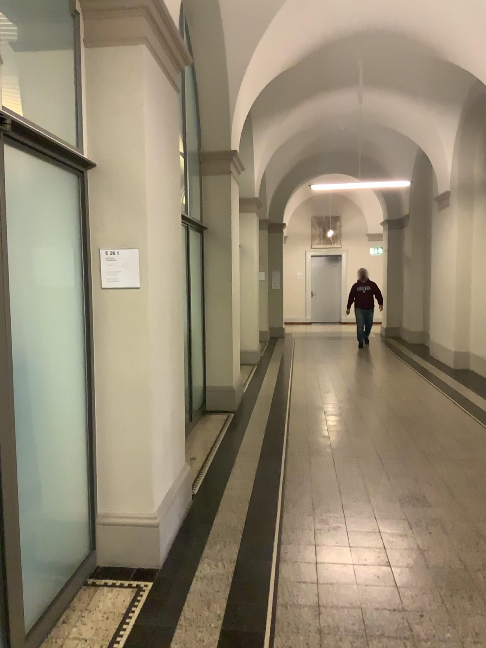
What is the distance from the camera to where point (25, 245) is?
2229 millimetres

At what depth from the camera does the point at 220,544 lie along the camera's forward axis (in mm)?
3191

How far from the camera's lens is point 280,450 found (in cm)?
487

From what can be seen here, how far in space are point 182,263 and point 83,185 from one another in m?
0.89

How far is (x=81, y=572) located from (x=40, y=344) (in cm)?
124

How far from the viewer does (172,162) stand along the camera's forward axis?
342 cm

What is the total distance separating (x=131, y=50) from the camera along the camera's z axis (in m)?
2.78

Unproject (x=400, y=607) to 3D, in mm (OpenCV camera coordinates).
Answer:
(754, 1386, 2572)

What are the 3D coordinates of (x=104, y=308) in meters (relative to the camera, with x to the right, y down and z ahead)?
(-0.75, -0.04, 2.92)

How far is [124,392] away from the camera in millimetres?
2936

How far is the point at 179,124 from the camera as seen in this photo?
3.52m

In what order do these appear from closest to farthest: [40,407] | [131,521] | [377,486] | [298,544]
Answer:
[40,407]
[131,521]
[298,544]
[377,486]

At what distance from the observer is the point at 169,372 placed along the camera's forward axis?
3330mm

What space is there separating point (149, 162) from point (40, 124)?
0.59 meters

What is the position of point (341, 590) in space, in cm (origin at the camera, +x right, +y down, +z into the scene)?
(50, 138, 272)

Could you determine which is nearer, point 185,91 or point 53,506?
point 53,506

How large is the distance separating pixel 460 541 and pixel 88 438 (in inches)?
89.2

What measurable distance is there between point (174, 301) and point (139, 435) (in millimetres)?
912

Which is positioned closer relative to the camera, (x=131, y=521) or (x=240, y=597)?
(x=240, y=597)

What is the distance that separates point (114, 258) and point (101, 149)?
577 mm

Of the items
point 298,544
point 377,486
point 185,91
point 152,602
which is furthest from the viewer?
point 377,486

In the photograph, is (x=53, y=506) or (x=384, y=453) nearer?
(x=53, y=506)

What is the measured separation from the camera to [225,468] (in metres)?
4.44
